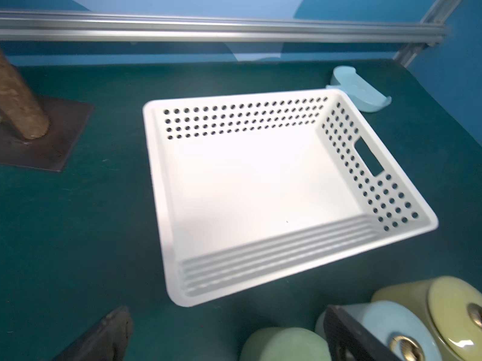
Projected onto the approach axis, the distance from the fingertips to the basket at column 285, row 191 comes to 24 centimetres.
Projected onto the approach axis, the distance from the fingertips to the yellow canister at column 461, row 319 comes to 6 centimetres.
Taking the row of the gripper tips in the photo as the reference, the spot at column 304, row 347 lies below it.
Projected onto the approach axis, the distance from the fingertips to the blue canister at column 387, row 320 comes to 5 centimetres.
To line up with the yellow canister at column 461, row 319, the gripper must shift right.
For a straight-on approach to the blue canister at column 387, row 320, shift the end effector 14 centimetres right and 9 centimetres down.
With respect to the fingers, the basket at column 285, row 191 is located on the right.
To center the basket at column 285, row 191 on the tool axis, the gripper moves 9 centimetres right and 6 centimetres down.
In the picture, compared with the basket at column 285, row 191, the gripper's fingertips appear lower.
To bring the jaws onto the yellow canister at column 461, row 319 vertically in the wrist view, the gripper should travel 10 centimetres down.
